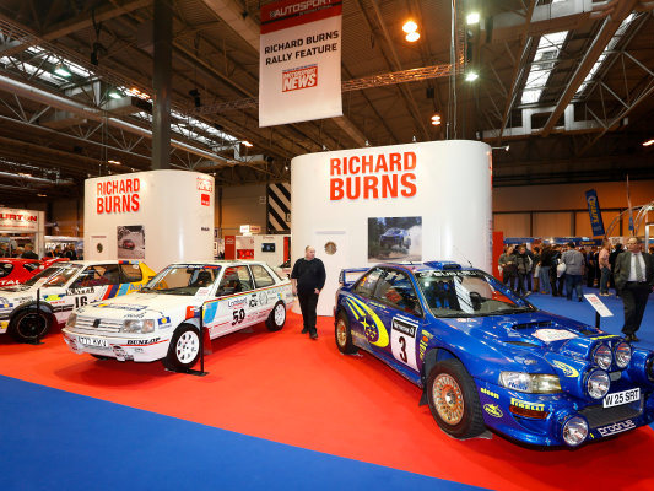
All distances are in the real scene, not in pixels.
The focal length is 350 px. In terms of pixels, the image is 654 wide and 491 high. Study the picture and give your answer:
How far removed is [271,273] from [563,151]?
2009 cm

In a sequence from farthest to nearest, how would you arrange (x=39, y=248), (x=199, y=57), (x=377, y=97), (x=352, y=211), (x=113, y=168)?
1. (x=113, y=168)
2. (x=39, y=248)
3. (x=377, y=97)
4. (x=199, y=57)
5. (x=352, y=211)

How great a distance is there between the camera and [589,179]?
19.5 meters

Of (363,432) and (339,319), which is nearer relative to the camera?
(363,432)

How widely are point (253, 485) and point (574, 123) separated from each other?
684 inches

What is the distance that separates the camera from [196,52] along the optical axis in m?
9.55

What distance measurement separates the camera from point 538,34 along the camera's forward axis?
731 cm

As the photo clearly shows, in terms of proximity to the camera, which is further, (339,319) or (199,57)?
(199,57)

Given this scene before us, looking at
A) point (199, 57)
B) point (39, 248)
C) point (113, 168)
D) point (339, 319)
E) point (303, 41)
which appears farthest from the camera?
point (113, 168)

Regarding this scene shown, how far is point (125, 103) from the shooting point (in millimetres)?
10918

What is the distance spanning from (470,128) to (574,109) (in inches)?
251

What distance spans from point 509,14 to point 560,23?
965mm

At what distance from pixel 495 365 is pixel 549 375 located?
336 mm

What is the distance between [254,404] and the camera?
11.6 ft

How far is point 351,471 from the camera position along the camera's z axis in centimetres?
246

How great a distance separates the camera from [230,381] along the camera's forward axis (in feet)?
13.6

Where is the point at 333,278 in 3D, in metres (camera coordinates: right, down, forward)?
(0.14, 0.69, 7.50)

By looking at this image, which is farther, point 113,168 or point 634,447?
point 113,168

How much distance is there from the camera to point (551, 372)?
92.3 inches

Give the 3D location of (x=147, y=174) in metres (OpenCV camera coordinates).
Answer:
(-4.58, -1.81, 9.23)

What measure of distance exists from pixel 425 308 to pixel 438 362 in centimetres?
56

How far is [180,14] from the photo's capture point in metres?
8.60

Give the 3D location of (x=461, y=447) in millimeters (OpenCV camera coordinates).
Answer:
(1061, 1583, 2737)
